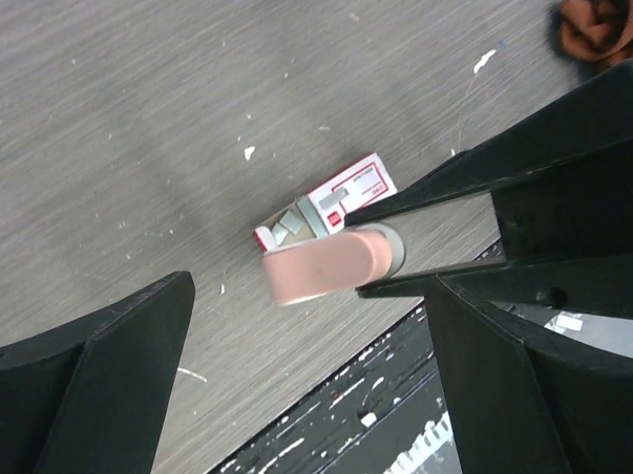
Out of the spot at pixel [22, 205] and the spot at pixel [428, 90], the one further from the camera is the spot at pixel [428, 90].
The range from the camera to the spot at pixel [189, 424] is 31.6 centimetres.
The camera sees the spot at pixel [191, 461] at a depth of 31.9 centimetres.
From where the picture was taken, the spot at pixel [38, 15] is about 26.4 centimetres away.
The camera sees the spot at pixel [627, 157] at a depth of 13.3 centimetres.
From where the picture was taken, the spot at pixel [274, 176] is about 32.2 centimetres away.
